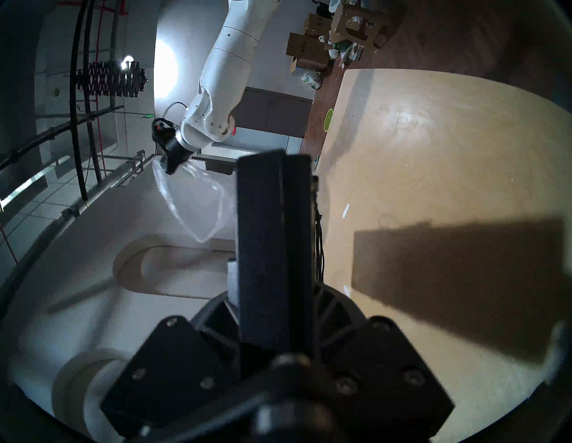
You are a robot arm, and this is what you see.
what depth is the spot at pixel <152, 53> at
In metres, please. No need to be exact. 3.88 m
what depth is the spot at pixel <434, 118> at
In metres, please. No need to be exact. 0.32 m
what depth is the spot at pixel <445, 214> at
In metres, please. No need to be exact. 0.29 m
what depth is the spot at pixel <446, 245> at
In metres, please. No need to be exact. 0.28 m
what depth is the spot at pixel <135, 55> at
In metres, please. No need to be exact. 3.89 m
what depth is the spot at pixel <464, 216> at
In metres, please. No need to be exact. 0.25 m
